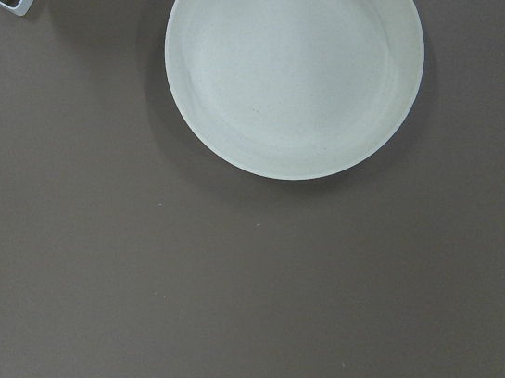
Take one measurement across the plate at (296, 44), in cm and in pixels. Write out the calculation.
Physical span ≈ 20.0 cm
Edge pixels: (166, 63), (422, 63)
Span in pixels = 422 - 166 = 256 px
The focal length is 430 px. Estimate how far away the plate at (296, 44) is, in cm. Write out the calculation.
Distance = focal length × physical span / span in pixels = 430 × 20.0 / 256 = 33.6 cm
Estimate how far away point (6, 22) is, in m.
0.37
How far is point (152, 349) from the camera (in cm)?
35.3
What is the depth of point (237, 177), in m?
0.36
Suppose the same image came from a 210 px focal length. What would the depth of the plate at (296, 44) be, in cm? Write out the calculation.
Distance = focal length × physical span / span in pixels = 210 × 20.0 / 256 = 16.4 cm
